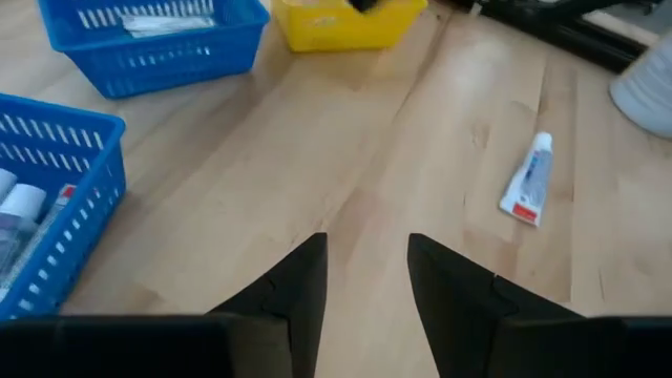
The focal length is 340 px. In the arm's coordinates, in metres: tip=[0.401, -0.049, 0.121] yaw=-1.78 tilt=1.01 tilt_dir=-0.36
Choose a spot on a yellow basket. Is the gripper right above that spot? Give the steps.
Yellow basket: pixel (322, 25)
Where the gripper would land: (309, 342)
Offset right in the picture ≈ -0.011 m (measured parallel to the ground, though from here the point appears right of the landing spot)
Offset up in the picture ≈ 0.275 m
Picture right, in the arm's axes = (cos(yaw), sin(yaw)) = (cos(-1.78), sin(-1.78)) = (-0.208, -0.978)
Picture up, in the arm's axes = (-sin(yaw), cos(yaw)) = (0.978, -0.208)
Move = offset right × picture right + offset up × picture up = -0.011 × (-0.208, -0.978) + 0.275 × (0.978, -0.208) = (0.271, -0.046) m
Goal = tip + move = (0.401, -0.049) + (0.271, -0.046) = (0.672, -0.095) m
Distance to move = √(0.271² + (-0.046)²) = 0.275 m
Lined up (within 0.02 m)? 0.275 ≥ 0.02, so no
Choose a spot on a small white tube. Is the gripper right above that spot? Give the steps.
Small white tube: pixel (523, 200)
Where the gripper would land: (309, 342)
Offset right in the picture ≈ 0.178 m
Offset up in the picture ≈ 0.122 m
Picture right, in the arm's axes = (cos(yaw), sin(yaw)) = (cos(-1.78), sin(-1.78)) = (-0.208, -0.978)
Picture up, in the arm's axes = (-sin(yaw), cos(yaw)) = (0.978, -0.208)
Move = offset right × picture right + offset up × picture up = 0.178 × (-0.208, -0.978) + 0.122 × (0.978, -0.208) = (0.082, -0.199) m
Goal = tip + move = (0.401, -0.049) + (0.082, -0.199) = (0.483, -0.248) m
Distance to move = √(0.082² + (-0.199)²) = 0.215 m
Lined up (within 0.02 m)? 0.215 ≥ 0.02, so no
